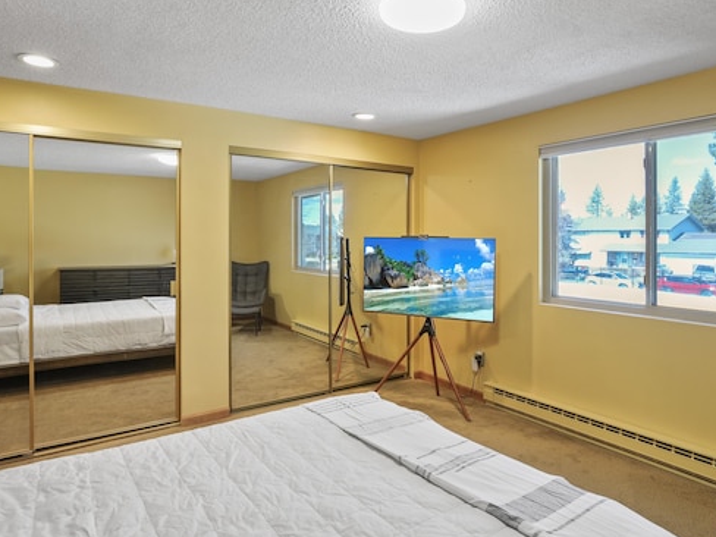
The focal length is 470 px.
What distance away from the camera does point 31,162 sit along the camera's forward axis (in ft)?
10.1

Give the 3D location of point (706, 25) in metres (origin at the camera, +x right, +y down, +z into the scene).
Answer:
(1.66, -1.16, 2.21)

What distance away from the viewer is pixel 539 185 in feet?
12.3

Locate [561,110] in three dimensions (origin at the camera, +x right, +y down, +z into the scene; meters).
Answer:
(1.55, -1.21, 3.57)

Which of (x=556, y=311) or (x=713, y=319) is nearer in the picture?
(x=713, y=319)

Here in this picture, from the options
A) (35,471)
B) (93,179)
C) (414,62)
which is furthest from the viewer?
(93,179)

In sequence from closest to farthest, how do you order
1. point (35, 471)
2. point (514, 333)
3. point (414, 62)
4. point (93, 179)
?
point (35, 471) → point (414, 62) → point (93, 179) → point (514, 333)

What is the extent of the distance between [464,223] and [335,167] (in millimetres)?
1310

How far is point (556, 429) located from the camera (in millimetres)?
3579

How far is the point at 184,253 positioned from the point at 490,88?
252cm

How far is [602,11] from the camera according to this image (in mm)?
2092

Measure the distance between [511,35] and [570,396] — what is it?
2603mm

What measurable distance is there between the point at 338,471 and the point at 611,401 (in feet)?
8.01

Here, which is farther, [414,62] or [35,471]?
[414,62]

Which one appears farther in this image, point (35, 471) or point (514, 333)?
point (514, 333)

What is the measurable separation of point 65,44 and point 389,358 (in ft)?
12.2

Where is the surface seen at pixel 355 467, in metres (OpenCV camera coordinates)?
(-0.01, 0.74, 1.77)

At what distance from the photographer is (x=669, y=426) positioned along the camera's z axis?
9.90 feet

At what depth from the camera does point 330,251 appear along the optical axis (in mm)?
4396

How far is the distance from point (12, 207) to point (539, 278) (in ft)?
12.4

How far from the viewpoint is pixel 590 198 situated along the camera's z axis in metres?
3.55

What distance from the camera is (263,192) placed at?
13.1 feet

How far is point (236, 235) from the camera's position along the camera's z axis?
3.84 m
